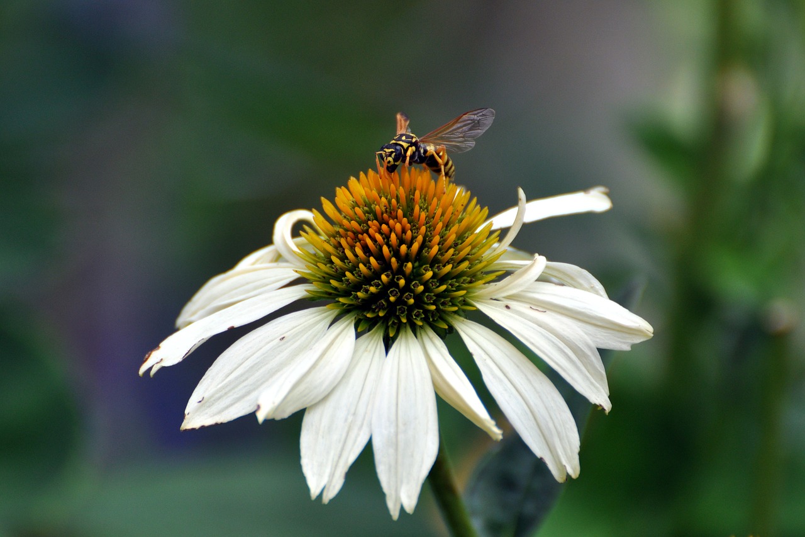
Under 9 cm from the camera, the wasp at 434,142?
No
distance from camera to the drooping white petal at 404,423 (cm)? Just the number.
13.2
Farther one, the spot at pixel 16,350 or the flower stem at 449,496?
spot at pixel 16,350
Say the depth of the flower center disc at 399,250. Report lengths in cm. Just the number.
16.2
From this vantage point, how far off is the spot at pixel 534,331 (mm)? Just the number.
142
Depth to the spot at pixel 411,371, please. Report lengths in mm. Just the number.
138
